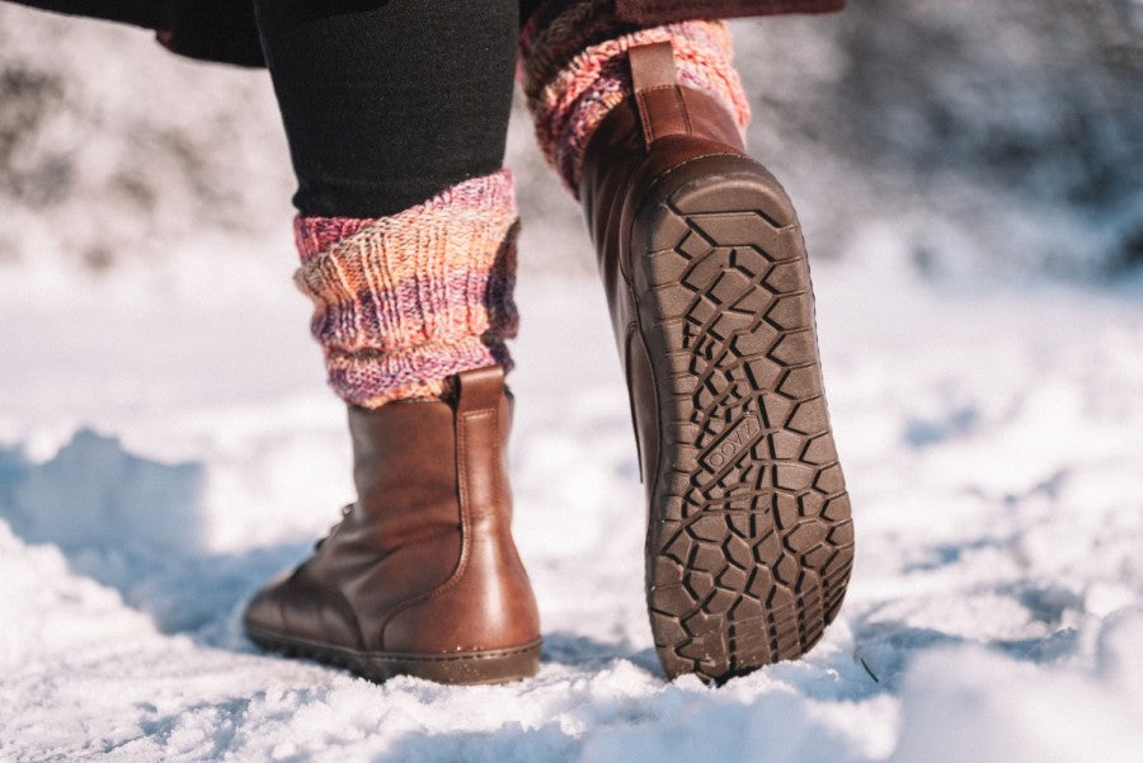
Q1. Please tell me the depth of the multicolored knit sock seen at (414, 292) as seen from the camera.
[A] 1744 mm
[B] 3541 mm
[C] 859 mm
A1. C

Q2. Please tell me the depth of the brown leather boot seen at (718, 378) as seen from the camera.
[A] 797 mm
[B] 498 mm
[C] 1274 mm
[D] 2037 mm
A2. A

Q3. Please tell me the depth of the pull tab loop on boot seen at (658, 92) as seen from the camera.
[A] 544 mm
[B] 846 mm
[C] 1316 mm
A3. B

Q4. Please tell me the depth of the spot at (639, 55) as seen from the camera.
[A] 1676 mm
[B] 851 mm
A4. B

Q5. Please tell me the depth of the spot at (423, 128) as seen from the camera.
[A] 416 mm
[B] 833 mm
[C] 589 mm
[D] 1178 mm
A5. B

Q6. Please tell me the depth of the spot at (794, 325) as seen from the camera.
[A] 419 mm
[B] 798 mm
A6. B

